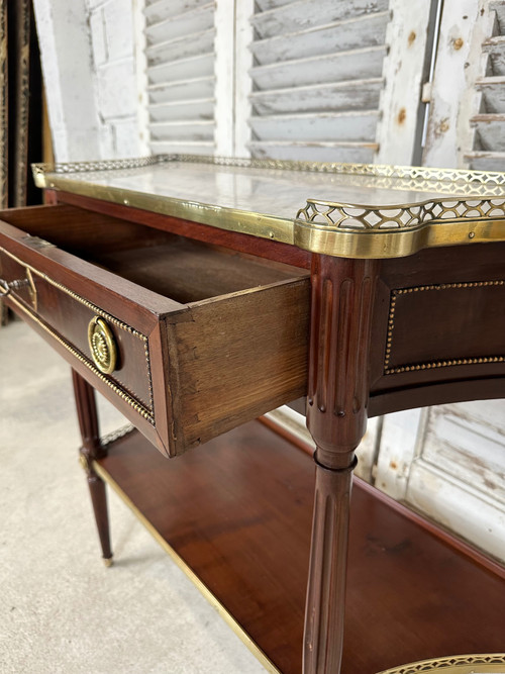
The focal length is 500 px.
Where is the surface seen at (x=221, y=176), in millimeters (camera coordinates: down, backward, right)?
(-293, -909, -56)

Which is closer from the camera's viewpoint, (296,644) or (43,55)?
(296,644)

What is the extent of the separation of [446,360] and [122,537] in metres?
0.99

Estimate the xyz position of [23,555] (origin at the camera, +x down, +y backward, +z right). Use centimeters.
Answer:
(51, -117, -54)

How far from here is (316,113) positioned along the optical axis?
1089 mm

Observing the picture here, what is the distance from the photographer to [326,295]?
1.48ft

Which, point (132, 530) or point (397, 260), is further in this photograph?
point (132, 530)

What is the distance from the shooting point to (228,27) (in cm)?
125

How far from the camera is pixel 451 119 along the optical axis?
34.0 inches

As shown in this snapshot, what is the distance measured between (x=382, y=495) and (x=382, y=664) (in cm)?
34

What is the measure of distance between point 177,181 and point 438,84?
1.59ft

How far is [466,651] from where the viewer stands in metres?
0.71

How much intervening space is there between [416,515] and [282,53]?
1.03 meters

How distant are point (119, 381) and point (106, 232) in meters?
0.49

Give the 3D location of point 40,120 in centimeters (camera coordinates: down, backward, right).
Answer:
(-107, -247, -105)

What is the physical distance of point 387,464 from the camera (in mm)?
1140

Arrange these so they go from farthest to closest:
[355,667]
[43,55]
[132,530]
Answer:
[43,55] > [132,530] > [355,667]

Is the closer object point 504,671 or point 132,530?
point 504,671

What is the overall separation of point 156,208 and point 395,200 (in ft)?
1.01

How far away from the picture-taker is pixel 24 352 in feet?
7.47

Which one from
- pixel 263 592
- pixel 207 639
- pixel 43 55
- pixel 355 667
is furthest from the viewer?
pixel 43 55

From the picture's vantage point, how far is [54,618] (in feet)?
3.32

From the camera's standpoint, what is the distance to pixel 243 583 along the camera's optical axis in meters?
0.83
